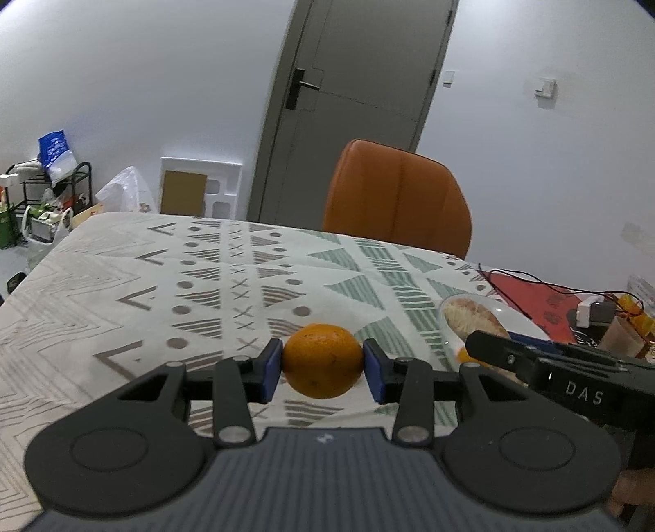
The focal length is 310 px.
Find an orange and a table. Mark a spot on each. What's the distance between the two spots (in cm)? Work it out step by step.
Orange: at (322, 360), depth ≈ 12.2 cm
Table: at (123, 287), depth ≈ 27.7 cm
Difference across the image ≈ 21.7 cm
Depth difference = 27.7 - 12.2 = 15.5 cm
Distance = √(difference across the image² + depth difference²) = √(21.7² + 15.5²) = 26.7 cm
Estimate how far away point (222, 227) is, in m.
0.45
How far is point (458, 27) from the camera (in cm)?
120.3
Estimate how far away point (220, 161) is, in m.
1.50
